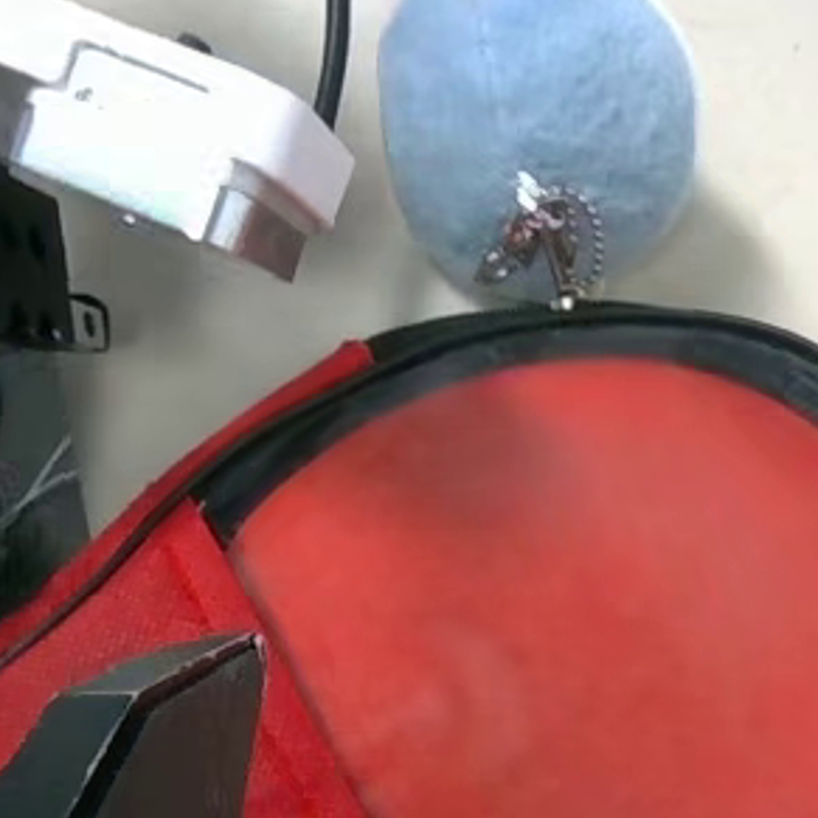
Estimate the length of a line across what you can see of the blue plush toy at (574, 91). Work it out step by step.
True span ~ 7.2 cm
Endpoints: (380, 91), (698, 91)
Span in pixels = 698 - 380 = 318 px
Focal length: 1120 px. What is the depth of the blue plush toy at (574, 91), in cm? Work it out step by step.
Distance = focal length * true span / span in pixels = 1120 * 7.2 / 318 = 25.4 cm
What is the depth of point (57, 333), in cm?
19.6
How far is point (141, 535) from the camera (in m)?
0.210
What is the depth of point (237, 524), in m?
0.220
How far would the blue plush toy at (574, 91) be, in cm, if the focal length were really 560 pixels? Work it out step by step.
Distance = focal length * true span / span in pixels = 560 * 7.2 / 318 = 12.7 cm
